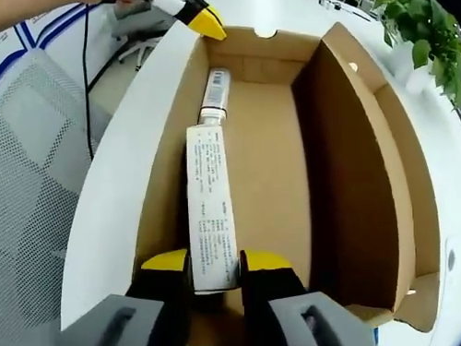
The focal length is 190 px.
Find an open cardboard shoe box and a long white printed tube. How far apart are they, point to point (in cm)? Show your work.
Open cardboard shoe box: at (353, 159), depth ≈ 13.8 cm
Long white printed tube: at (210, 196), depth ≈ 12.2 cm
Difference across the image ≈ 12.5 cm
Depth difference = 13.8 - 12.2 = 1.6 cm
Distance = √(difference across the image² + depth difference²) = √(12.5² + 1.6²) = 12.6 cm
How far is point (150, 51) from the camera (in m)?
1.70
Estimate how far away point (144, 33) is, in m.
1.66
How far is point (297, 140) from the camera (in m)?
0.21
